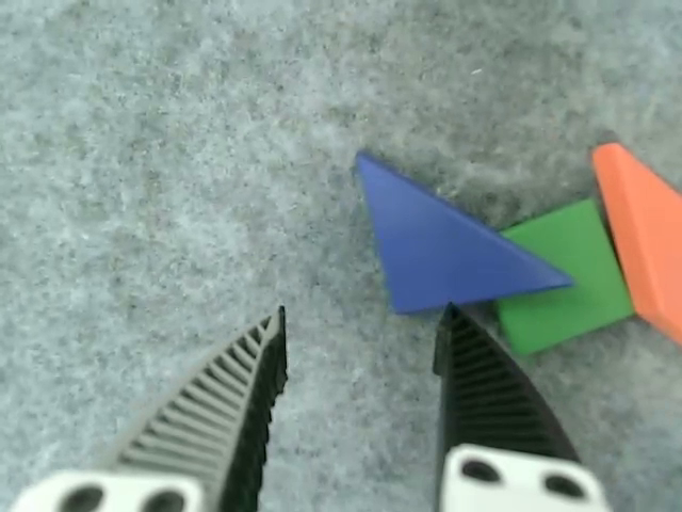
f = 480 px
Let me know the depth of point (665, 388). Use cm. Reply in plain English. Point (665, 388) has a depth from the camera of 14.8 cm.
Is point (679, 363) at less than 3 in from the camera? No.
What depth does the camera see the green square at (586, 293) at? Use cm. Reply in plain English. In camera coordinates, the green square at (586, 293) has a depth of 13.6 cm.
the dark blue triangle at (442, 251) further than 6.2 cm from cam Yes.
